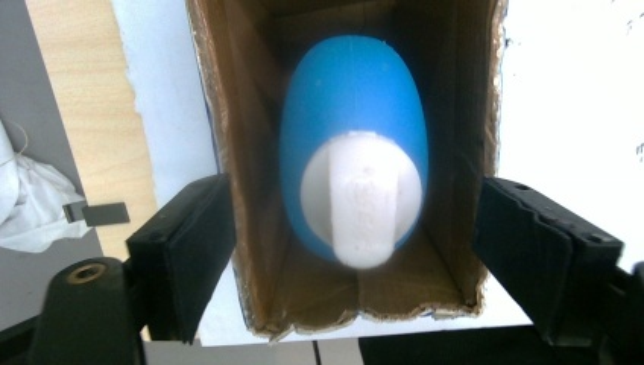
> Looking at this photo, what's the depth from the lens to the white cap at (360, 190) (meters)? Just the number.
0.079
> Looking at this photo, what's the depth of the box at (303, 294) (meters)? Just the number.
0.153
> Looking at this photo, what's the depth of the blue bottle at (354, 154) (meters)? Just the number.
0.082
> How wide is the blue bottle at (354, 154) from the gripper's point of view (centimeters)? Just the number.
4.9
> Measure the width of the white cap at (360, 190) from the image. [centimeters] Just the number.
3.2
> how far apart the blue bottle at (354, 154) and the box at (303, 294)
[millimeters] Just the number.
93
